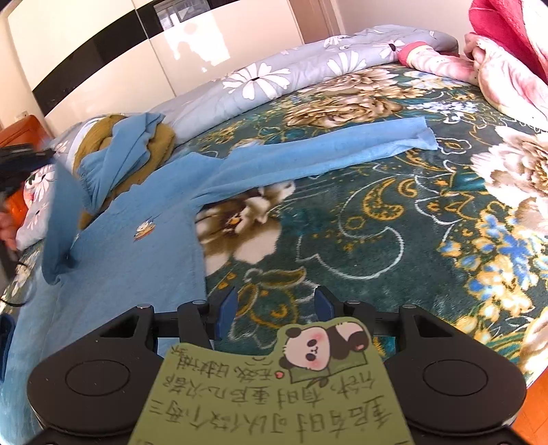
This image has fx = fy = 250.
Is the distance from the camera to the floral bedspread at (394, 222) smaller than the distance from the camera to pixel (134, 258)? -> Yep.
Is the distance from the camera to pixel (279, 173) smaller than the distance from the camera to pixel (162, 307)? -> Nope.
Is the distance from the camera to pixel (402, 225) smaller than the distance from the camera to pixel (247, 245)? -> Yep.
